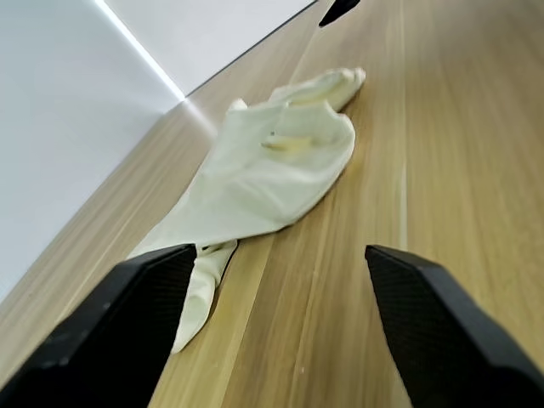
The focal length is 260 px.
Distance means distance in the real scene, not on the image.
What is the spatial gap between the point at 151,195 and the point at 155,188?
2.3 centimetres

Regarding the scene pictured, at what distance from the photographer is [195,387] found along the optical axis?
0.165 metres

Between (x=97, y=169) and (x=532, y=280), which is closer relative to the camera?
(x=532, y=280)

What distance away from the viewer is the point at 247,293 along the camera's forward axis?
7.39 inches

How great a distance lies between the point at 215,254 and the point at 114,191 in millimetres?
503

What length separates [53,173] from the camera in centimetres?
59.0

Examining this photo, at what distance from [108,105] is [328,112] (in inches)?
29.09

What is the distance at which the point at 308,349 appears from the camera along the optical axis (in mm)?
139

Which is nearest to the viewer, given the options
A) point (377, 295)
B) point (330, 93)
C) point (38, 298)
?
point (377, 295)

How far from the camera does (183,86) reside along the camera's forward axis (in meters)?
0.883

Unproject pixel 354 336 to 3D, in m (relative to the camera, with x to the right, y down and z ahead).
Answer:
(0.040, 0.059, 0.130)

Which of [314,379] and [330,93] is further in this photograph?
[330,93]

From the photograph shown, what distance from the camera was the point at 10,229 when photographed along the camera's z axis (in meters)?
0.516

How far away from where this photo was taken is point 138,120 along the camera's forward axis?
776 mm

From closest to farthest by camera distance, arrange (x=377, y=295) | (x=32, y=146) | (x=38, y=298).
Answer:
(x=377, y=295)
(x=38, y=298)
(x=32, y=146)

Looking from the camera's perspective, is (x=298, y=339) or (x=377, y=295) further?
(x=298, y=339)

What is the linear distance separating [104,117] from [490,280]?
0.866 metres

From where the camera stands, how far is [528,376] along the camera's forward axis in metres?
0.042

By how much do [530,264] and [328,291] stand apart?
0.308 ft

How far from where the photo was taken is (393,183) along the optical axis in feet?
0.584

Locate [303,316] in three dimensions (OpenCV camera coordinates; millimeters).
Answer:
(16, 58, 152)

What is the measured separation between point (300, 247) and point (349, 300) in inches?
2.18

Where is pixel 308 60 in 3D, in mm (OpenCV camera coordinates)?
(53, -261, 424)
